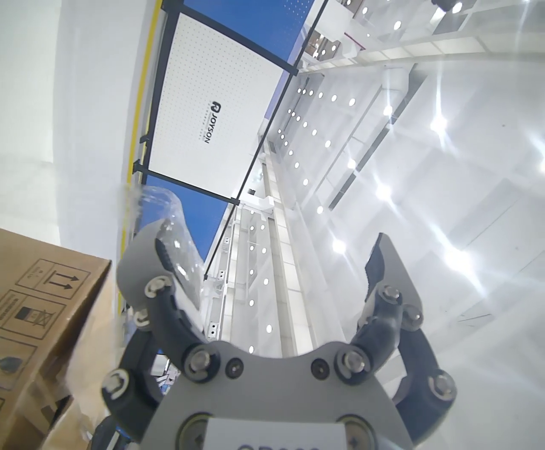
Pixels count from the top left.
Question: The spot at 204,226 — depth? I need it in m.
Answer: 2.73 m

Question: the spot at 75,103 further from lens than the spot at 91,244
Answer: No

Question: Determine whether the spot at 241,353 is positioned farther from the camera than the spot at 219,23.
Answer: No

Question: what depth is the spot at 199,225 at
I need it in m.
Answer: 2.71 m

